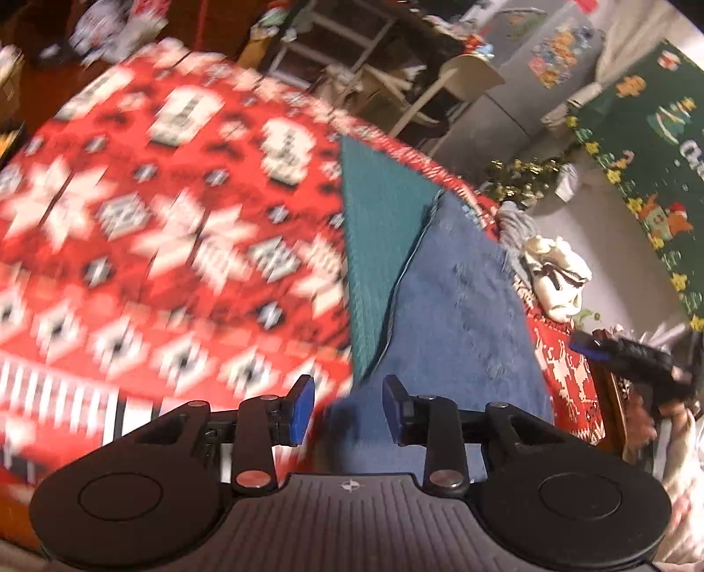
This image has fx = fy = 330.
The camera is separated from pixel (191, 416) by 8.3 cm.
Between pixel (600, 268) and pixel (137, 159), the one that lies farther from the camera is pixel (600, 268).
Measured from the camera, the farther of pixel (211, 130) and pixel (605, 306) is pixel (605, 306).
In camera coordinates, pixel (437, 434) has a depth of 7.9 cm.
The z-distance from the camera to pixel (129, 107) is 23.9 cm.
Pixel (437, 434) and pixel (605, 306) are 149.9 cm apart.
